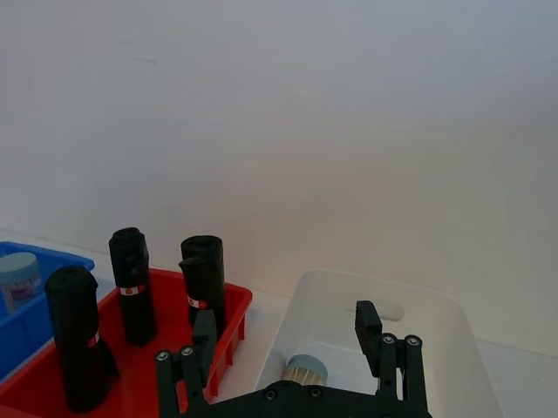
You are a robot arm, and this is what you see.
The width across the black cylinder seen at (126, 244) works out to 1.5 inches.
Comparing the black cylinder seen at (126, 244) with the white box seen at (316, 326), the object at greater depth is the white box.
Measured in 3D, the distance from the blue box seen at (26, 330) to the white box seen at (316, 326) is 14.4 inches.
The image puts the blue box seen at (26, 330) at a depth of 16.4 inches.
